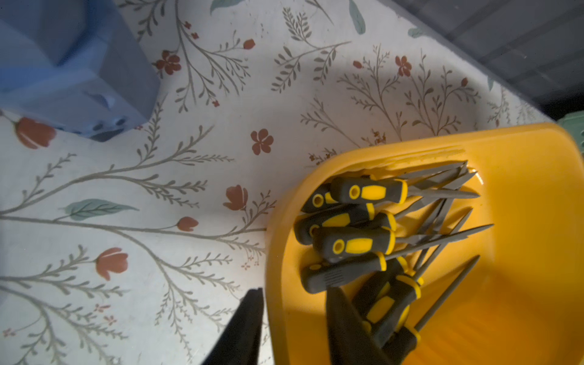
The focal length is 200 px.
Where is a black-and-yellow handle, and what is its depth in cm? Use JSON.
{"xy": [347, 214], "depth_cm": 13.0}
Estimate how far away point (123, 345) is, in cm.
11.2
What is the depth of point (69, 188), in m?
0.107
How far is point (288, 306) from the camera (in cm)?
13.4
